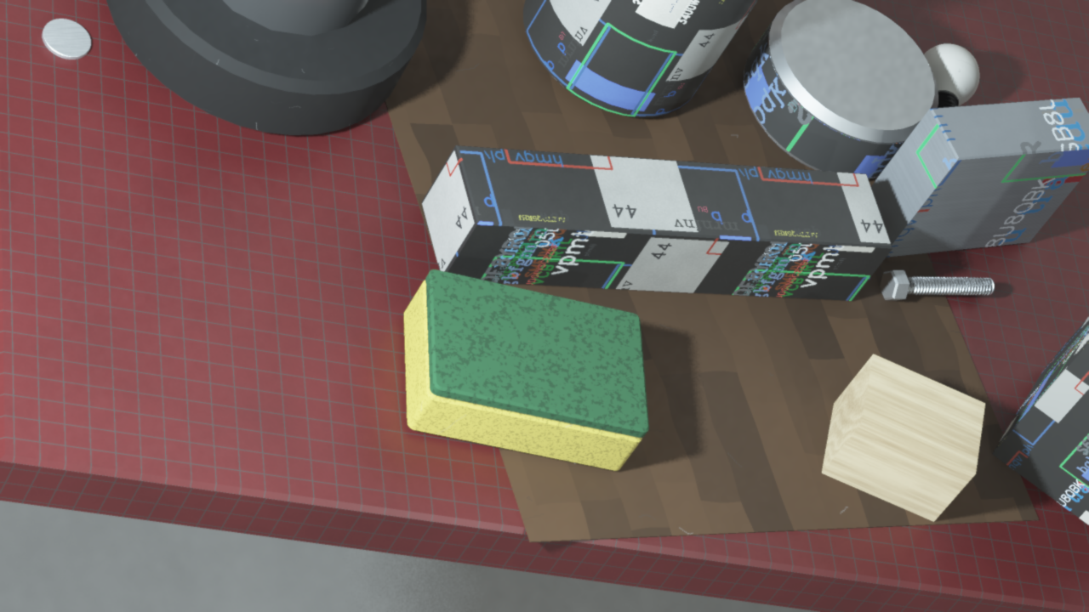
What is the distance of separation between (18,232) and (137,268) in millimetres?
49

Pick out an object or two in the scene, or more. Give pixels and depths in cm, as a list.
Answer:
- block [903,438]: 142.4 cm
- box [982,174]: 150.6 cm

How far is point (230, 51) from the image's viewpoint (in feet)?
4.613

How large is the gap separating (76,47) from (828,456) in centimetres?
35.4

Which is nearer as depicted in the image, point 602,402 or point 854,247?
point 602,402

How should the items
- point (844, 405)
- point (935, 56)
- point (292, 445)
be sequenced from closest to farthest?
point (292, 445), point (844, 405), point (935, 56)

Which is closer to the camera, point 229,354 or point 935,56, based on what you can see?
point 229,354

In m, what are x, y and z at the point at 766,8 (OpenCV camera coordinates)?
(0.103, -0.138, 1.607)

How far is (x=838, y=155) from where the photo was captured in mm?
1540

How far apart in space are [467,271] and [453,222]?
0.022m

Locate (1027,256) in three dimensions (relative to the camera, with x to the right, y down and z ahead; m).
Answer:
(0.220, -0.023, 1.578)

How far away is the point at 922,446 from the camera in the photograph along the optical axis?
56.11 inches

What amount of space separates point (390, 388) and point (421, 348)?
0.022 meters

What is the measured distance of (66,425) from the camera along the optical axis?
130.7cm

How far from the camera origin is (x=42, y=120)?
1.392 meters

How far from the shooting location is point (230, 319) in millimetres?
1369

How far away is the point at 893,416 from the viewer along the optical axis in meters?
1.429

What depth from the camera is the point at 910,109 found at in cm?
155.1
